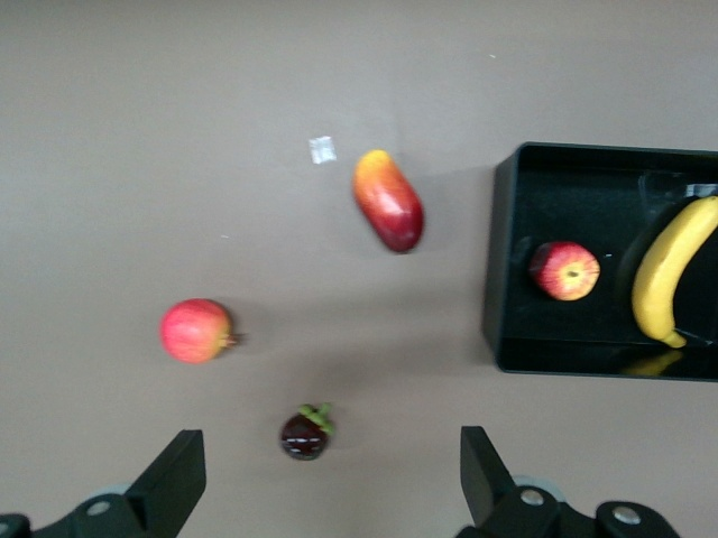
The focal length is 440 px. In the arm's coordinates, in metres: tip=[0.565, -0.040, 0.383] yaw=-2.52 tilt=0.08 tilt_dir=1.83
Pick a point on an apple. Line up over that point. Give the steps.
Apple: at (564, 269)
Where the gripper would land: (362, 274)
Gap right in the image: about 0.227 m
Gap up in the image: about 0.011 m
Image right, in the arm's axes = (cos(yaw), sin(yaw)) = (cos(-2.52), sin(-2.52)) = (-0.813, -0.582)
Image up, in the arm's axes = (-sin(yaw), cos(yaw)) = (0.582, -0.813)
Move = gap right * image right + gap up * image up = 0.227 * (-0.813, -0.582) + 0.011 * (0.582, -0.813) = (-0.178, -0.141) m
New position = tip + move = (0.565, -0.040) + (-0.178, -0.141) = (0.387, -0.181) m
Length of the move = sqrt((-0.178)^2 + (-0.141)^2) = 0.227 m
Lined up before the move (within 0.02 m)? 0.227 >= 0.02, so no
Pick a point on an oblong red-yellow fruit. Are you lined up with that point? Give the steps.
Oblong red-yellow fruit: at (389, 204)
Where the gripper would land: (362, 274)
Gap right in the image: about 0.032 m
Gap up in the image: about 0.086 m
Image right, in the arm's axes = (cos(yaw), sin(yaw)) = (cos(-2.52), sin(-2.52)) = (-0.813, -0.582)
Image up, in the arm's axes = (-sin(yaw), cos(yaw)) = (0.582, -0.813)
Move = gap right * image right + gap up * image up = 0.032 * (-0.813, -0.582) + 0.086 * (0.582, -0.813) = (0.024, -0.089) m
New position = tip + move = (0.565, -0.040) + (0.024, -0.089) = (0.589, -0.129) m
Length of the move = sqrt(0.024^2 + (-0.089)^2) = 0.092 m
Lined up (within 0.02 m)? 0.092 >= 0.02, so no
